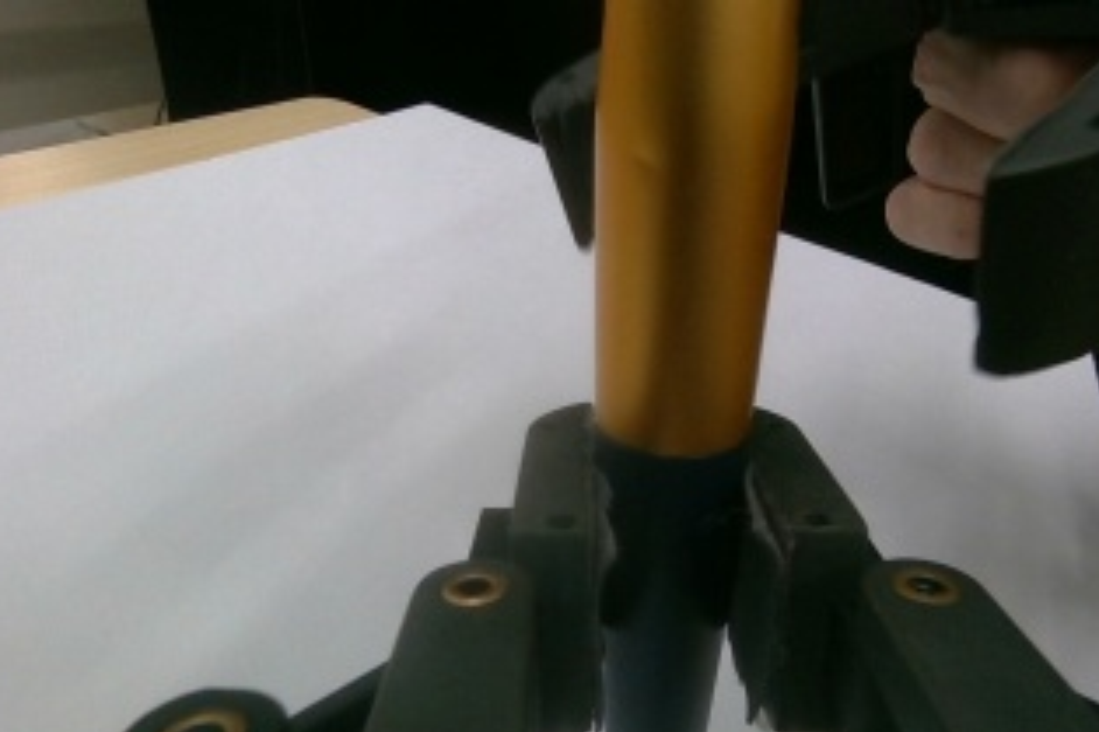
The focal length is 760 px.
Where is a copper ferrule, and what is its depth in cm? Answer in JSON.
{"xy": [694, 113], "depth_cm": 6.5}
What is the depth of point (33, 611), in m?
0.191
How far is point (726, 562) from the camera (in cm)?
8.8
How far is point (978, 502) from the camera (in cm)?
30.7
